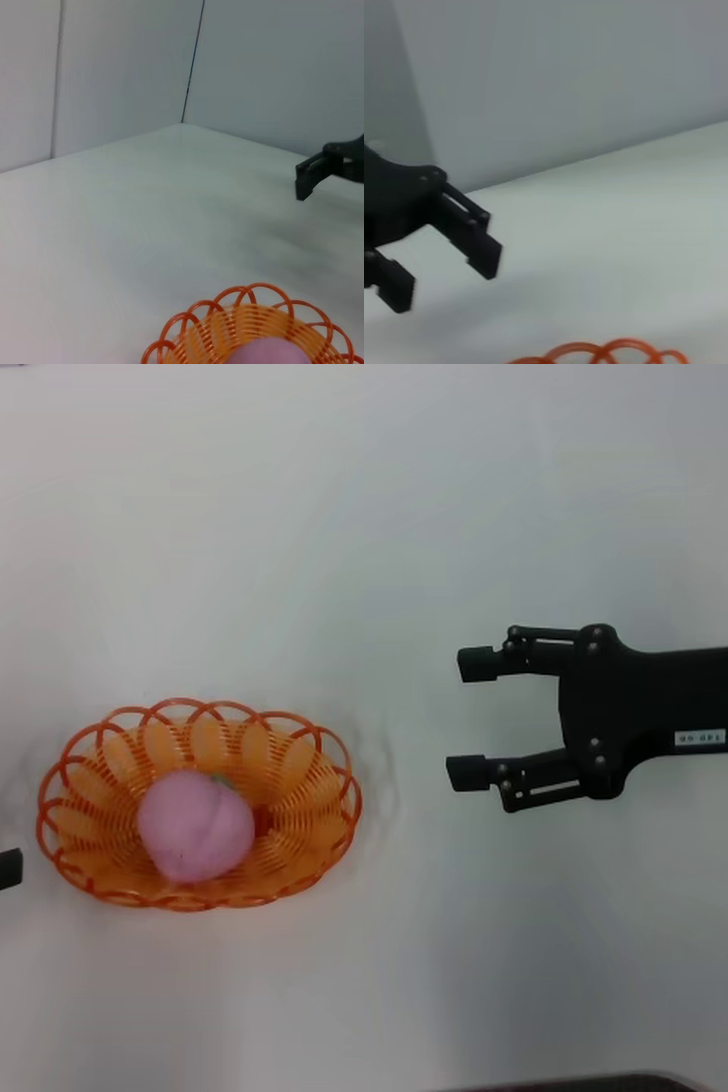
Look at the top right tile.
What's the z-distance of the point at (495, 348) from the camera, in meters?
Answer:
Looks like 0.519 meters.
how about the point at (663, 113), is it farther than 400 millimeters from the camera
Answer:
yes
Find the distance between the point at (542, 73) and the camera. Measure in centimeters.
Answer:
The depth is 82.9 centimeters.
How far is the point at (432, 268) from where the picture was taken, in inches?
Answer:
Roughly 26.1 inches.
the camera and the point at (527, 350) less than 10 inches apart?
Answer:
no
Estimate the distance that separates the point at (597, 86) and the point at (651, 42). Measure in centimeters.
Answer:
approx 7.0 centimeters
